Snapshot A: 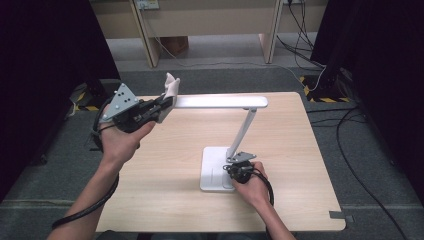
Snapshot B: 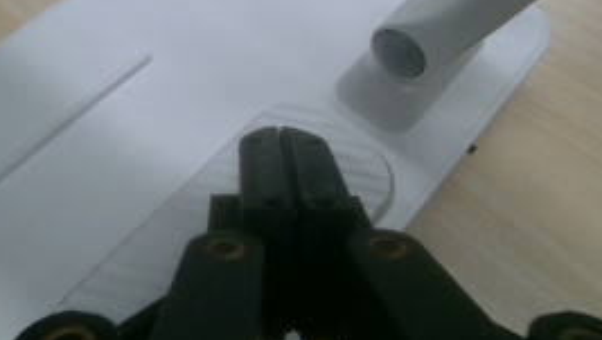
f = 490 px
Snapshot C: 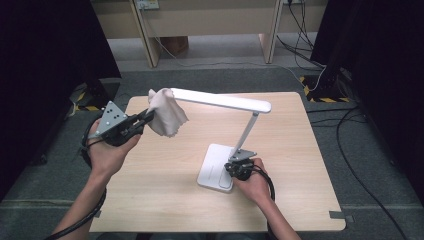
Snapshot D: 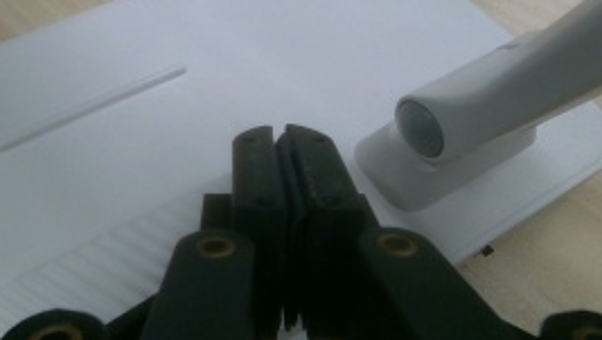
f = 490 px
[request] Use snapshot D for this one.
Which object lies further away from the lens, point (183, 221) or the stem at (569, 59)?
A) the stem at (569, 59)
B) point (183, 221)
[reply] B) point (183, 221)
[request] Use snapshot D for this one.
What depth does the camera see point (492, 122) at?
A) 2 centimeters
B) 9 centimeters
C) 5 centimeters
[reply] B) 9 centimeters
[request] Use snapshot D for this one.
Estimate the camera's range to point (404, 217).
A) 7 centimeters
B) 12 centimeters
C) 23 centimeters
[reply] B) 12 centimeters
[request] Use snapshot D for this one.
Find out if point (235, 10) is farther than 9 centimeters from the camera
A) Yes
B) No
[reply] A) Yes
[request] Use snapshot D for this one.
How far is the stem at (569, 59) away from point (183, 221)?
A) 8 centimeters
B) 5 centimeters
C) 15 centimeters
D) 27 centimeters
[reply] A) 8 centimeters
